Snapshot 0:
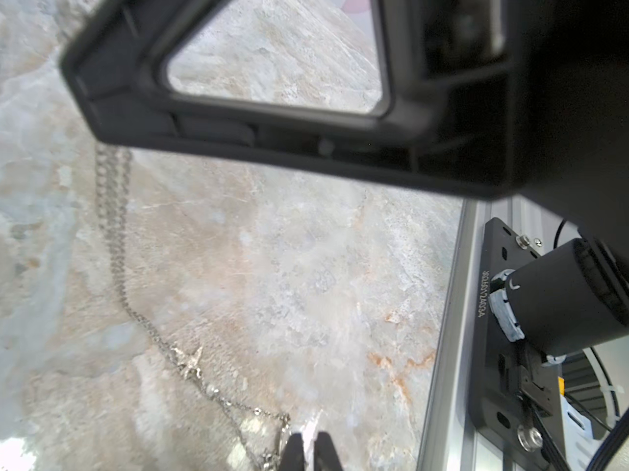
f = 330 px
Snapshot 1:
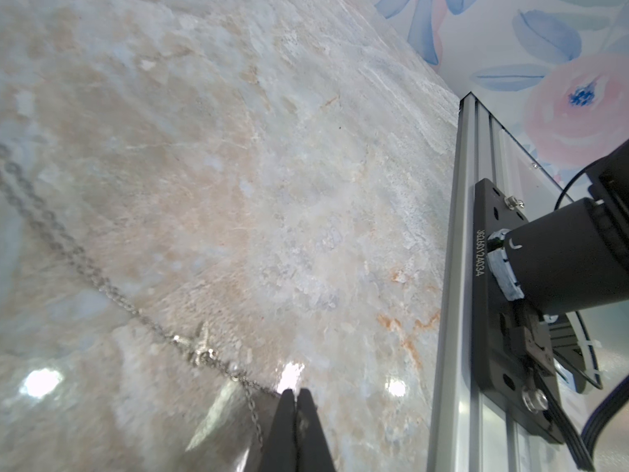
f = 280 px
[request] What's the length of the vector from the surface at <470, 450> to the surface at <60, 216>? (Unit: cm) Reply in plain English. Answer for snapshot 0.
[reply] Somewhere around 22.9 cm.
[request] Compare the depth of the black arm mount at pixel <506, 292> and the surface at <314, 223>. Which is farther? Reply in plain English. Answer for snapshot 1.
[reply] The black arm mount at pixel <506, 292> sits farther back.
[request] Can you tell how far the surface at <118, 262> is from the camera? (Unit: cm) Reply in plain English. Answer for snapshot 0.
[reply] About 13.8 cm from the camera.
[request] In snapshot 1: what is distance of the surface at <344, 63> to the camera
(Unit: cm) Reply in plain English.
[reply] The camera is 24.4 cm from the surface at <344, 63>.
